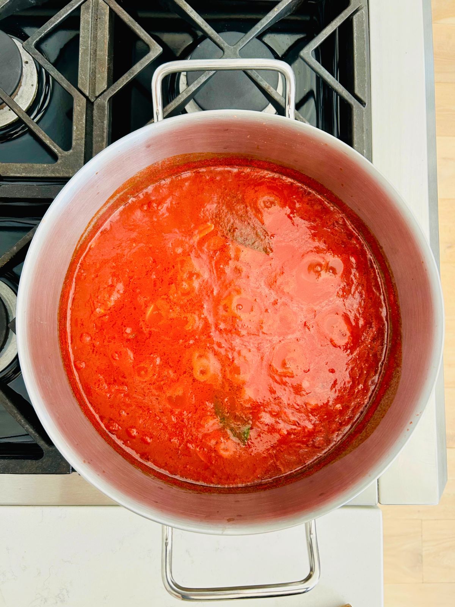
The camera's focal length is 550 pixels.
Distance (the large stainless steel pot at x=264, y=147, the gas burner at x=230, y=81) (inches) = 3
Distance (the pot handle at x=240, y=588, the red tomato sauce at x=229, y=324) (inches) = 8
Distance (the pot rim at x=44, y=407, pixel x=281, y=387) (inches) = 7
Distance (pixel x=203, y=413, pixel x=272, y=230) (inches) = 6
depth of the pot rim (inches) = 16
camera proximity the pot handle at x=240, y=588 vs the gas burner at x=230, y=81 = pot handle
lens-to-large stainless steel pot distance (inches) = 18
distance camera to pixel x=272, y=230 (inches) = 18
